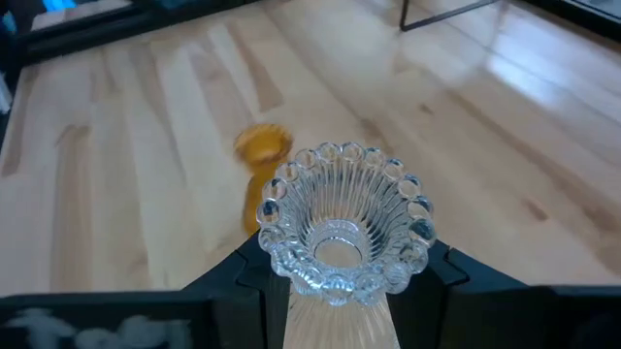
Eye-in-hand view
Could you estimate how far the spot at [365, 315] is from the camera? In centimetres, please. ~21.8 cm
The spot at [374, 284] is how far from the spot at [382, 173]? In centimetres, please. ~2.8 cm
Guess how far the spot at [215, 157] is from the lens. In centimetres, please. ~32.3 cm
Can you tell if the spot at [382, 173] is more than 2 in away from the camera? Yes
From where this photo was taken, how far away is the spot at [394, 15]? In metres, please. ~0.479 m
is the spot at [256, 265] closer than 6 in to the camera Yes
